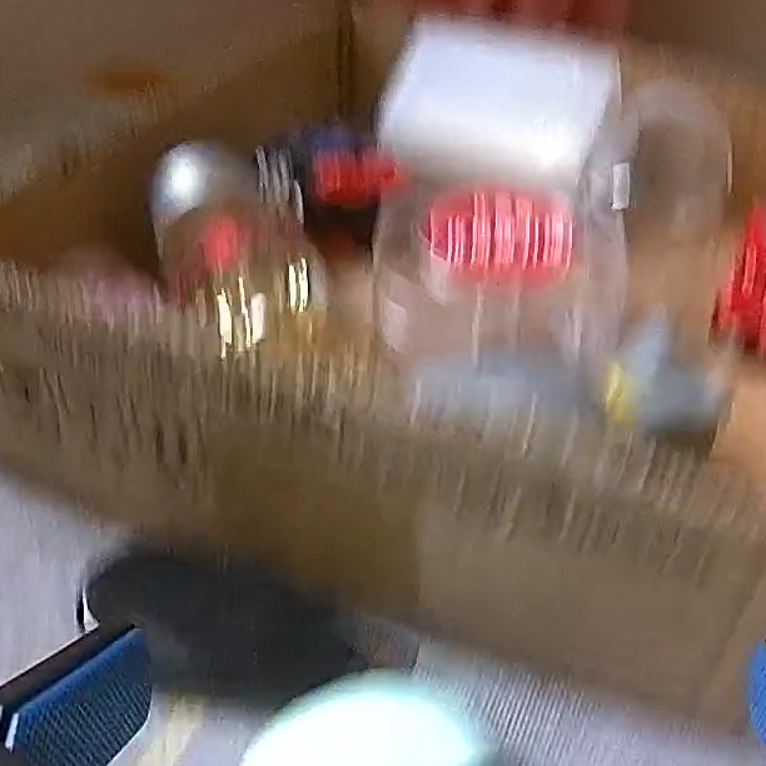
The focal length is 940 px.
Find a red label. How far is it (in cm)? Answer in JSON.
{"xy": [496, 237], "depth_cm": 27.1}
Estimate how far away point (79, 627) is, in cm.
22.9
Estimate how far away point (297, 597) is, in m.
0.233
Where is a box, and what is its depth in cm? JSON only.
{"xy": [607, 558], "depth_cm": 18.4}
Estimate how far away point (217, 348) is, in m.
0.193
